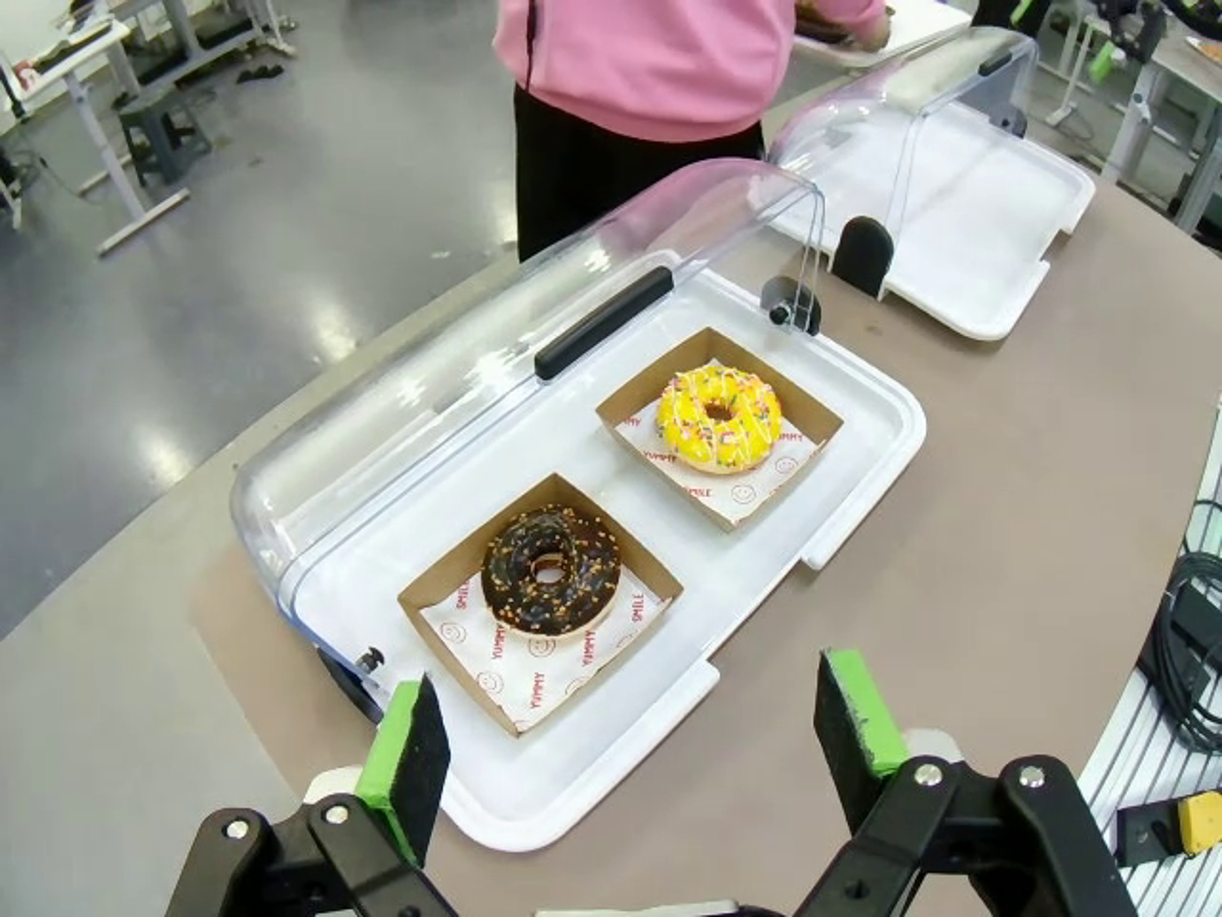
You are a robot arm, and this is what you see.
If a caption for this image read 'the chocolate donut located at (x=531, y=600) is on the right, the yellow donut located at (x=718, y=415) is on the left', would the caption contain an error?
yes
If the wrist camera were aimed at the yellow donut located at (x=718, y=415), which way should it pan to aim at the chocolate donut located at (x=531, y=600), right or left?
left
